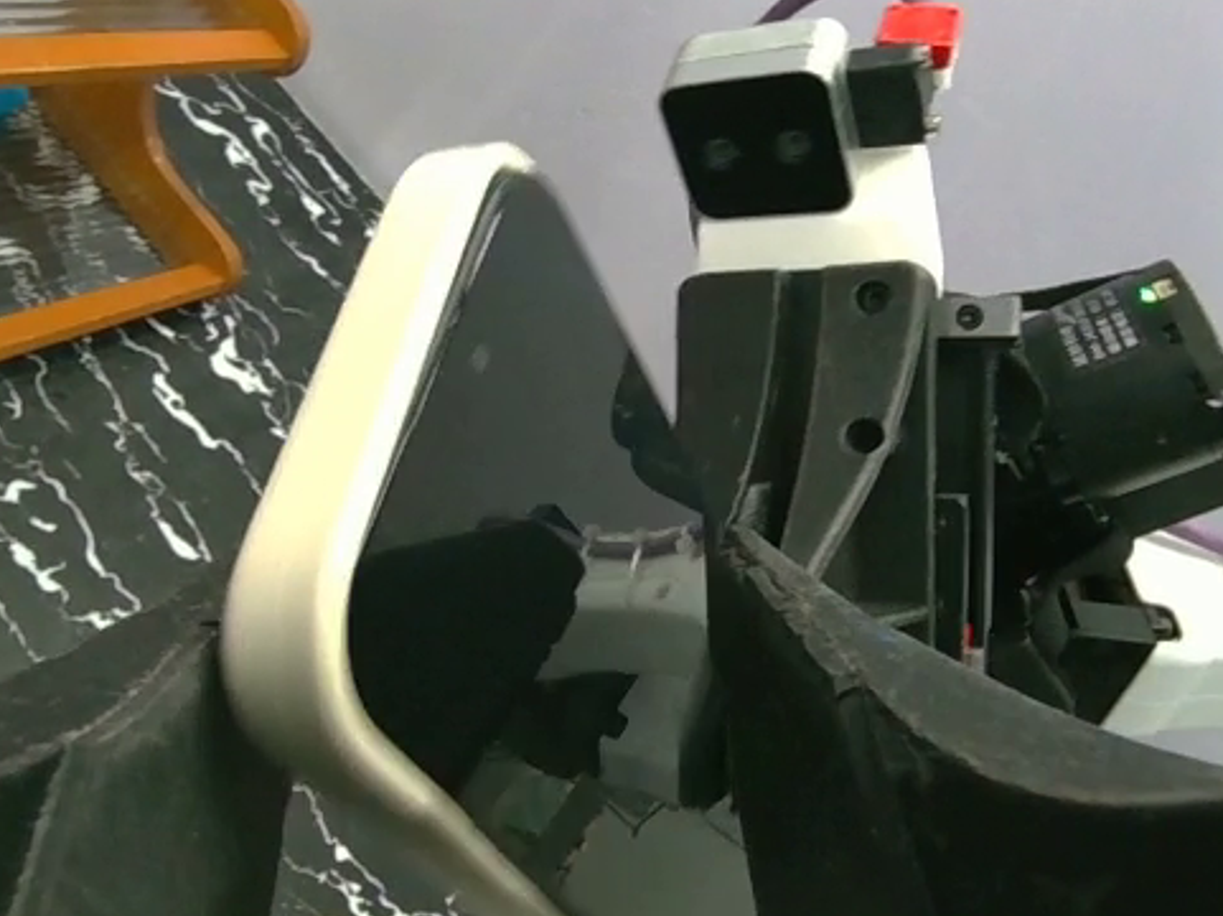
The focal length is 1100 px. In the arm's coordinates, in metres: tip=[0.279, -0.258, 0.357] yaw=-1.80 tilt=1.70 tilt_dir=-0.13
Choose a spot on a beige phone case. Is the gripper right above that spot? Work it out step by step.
Beige phone case: pixel (319, 505)
Spot straight below the gripper: (509, 546)
Gap right in the picture ~ -0.036 m
Gap up in the picture ~ -0.030 m, ignoring height (the point only appears above the landing spot because of the viewpoint)
Picture right, in the arm's axes = (cos(yaw), sin(yaw)) = (cos(-1.80), sin(-1.80)) = (-0.227, -0.974)
Picture up, in the arm's axes = (-sin(yaw), cos(yaw)) = (0.974, -0.227)
Move = gap right * picture right + gap up * picture up = -0.036 * (-0.227, -0.974) + (-0.030) * (0.974, -0.227) = (-0.021, 0.042) m
Target = tip + move = (0.279, -0.258) + (-0.021, 0.042) = (0.258, -0.216) m
Length of the move = sqrt((-0.021)**2 + 0.042**2) = 0.047 m
Lined up (within 0.02 m)? 0.047 >= 0.02, so no
